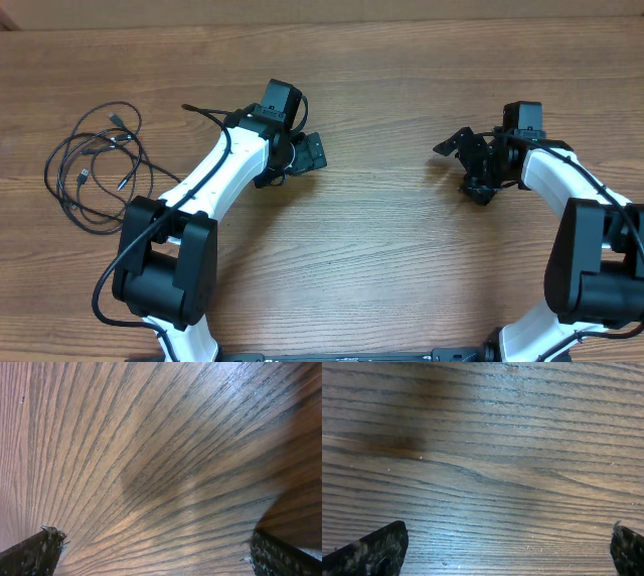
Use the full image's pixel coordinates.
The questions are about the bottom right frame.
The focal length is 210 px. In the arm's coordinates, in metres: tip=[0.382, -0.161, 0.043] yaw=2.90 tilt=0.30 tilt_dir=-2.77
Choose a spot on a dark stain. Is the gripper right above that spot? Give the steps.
Dark stain: at (395, 444)
Going straight down, the gripper lands at: (491, 489)
Gap right in the picture: about -0.056 m
Gap up in the picture: about 0.034 m
Picture right, in the arm's axes = (cos(yaw), sin(yaw)) = (cos(2.90), sin(2.90)) = (-0.971, 0.239)
Picture up, in the arm's axes = (-sin(yaw), cos(yaw)) = (-0.239, -0.971)
Move = gap right * picture right + gap up * picture up = -0.056 * (-0.971, 0.239) + 0.034 * (-0.239, -0.971) = (0.046, -0.046) m
Goal = tip + move = (0.382, -0.161) + (0.046, -0.046) = (0.428, -0.207) m
Distance to move = sqrt(0.046^2 + (-0.046)^2) = 0.065 m
Lined up (within 0.02 m)? 0.065 >= 0.02, so no
